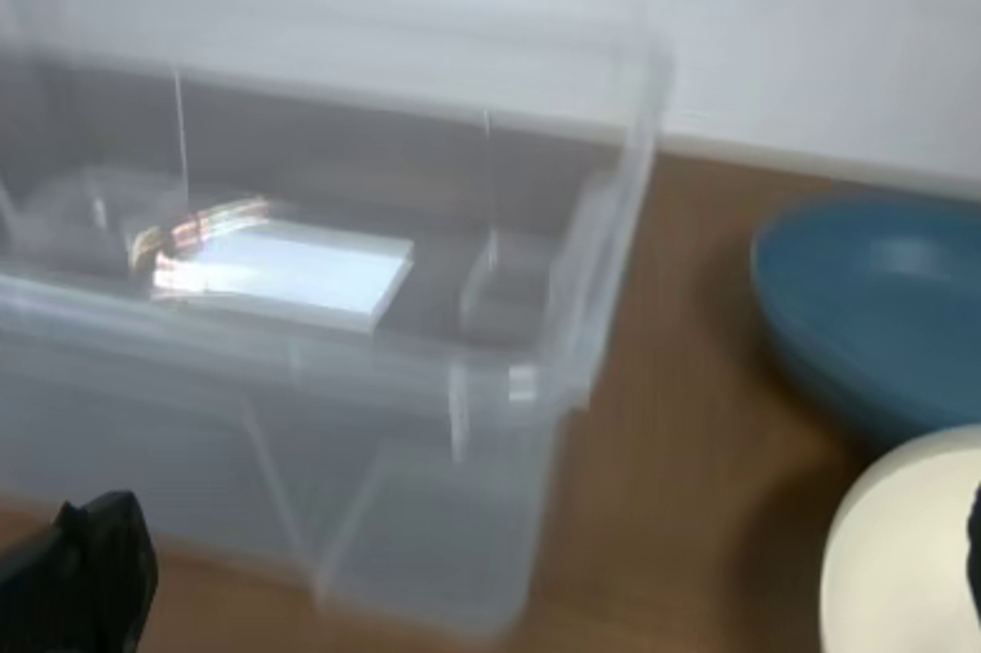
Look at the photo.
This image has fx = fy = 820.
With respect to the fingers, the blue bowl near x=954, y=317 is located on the right.
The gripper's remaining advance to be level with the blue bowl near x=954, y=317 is 0.32 meters.
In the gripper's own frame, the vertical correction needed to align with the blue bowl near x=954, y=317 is 0.16 meters down.
